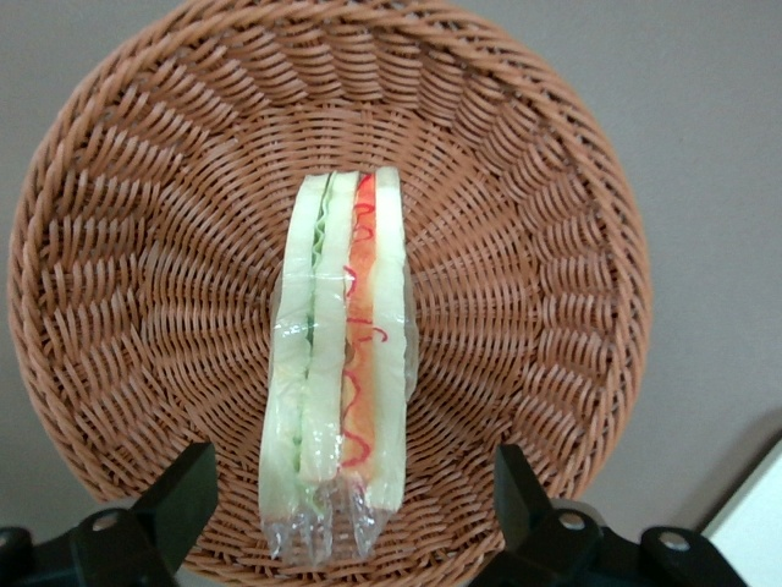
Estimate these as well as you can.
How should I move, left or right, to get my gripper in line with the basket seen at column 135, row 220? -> Left.
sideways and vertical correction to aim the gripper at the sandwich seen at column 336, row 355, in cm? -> 0.8 cm to the left, 3.1 cm up.
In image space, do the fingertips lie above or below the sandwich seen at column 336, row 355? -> Below.
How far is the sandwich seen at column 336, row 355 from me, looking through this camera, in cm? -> 16.9 cm.
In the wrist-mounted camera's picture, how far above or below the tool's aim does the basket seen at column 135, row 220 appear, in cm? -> 7.9 cm up.
